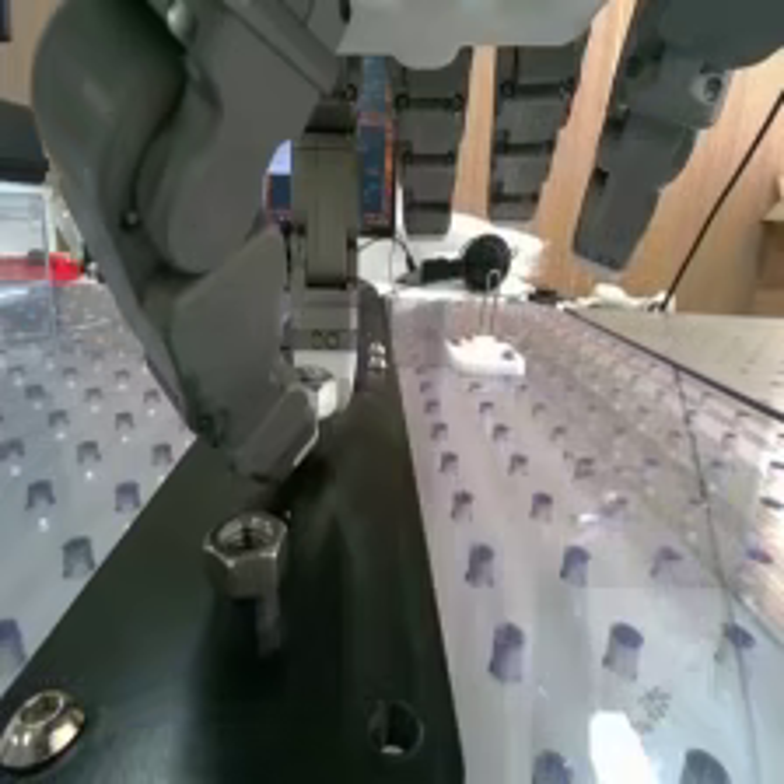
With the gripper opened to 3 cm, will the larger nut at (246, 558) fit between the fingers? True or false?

true

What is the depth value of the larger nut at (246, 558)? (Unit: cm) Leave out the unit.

7.7

